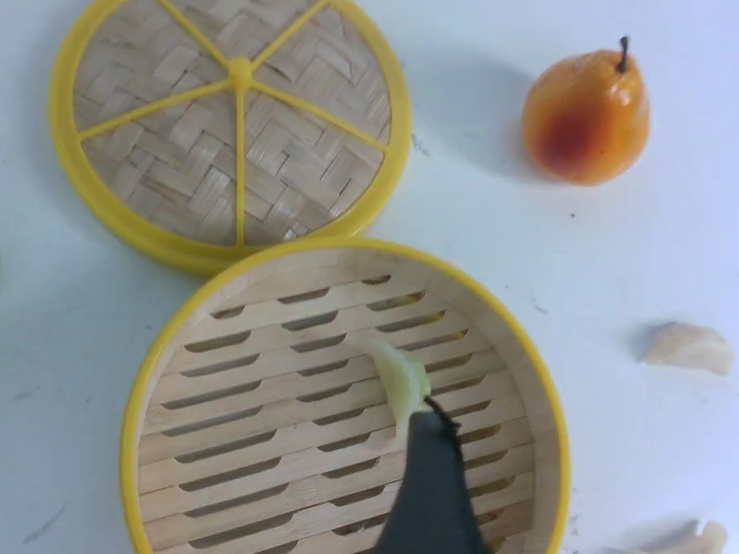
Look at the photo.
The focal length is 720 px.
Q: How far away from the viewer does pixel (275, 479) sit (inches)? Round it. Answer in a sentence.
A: The depth of pixel (275, 479) is 14 inches.
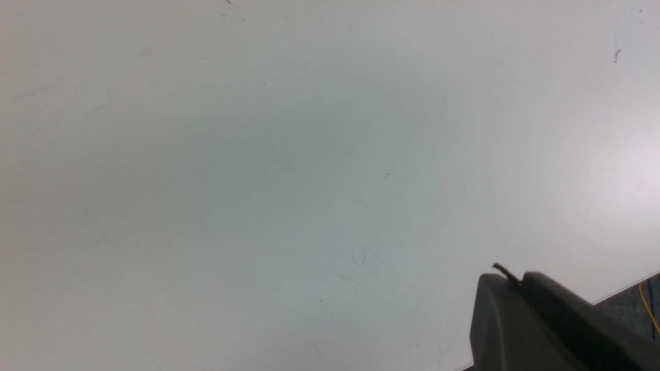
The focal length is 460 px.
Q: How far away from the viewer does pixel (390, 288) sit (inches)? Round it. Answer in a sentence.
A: The depth of pixel (390, 288) is 13 inches.
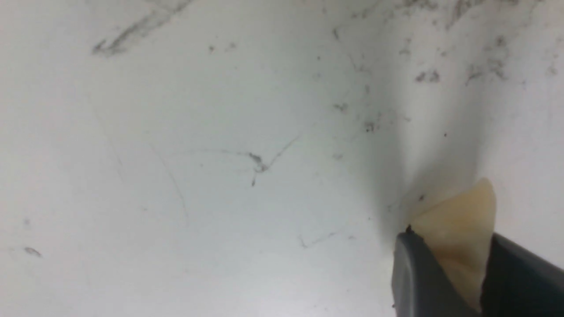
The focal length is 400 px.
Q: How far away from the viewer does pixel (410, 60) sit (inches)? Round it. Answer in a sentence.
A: The depth of pixel (410, 60) is 4 inches.
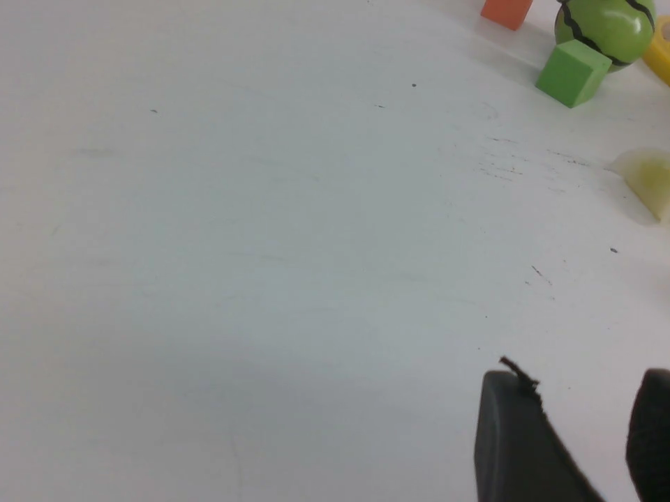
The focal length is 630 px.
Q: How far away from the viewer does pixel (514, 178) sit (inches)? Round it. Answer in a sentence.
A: The depth of pixel (514, 178) is 15 inches.
